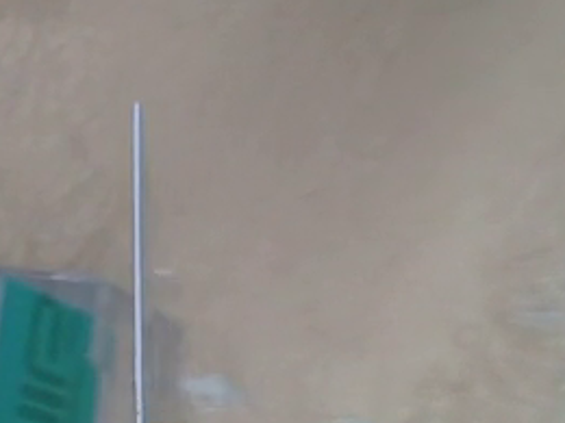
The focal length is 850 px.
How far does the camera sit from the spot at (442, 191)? 305 millimetres.
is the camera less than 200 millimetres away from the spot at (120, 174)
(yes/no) No.
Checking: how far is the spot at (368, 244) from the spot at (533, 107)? 80 millimetres.
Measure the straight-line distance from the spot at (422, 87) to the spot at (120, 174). 115 millimetres.
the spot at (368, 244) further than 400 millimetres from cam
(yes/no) No.
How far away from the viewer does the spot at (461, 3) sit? 337 millimetres.
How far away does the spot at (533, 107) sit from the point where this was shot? 320 millimetres.
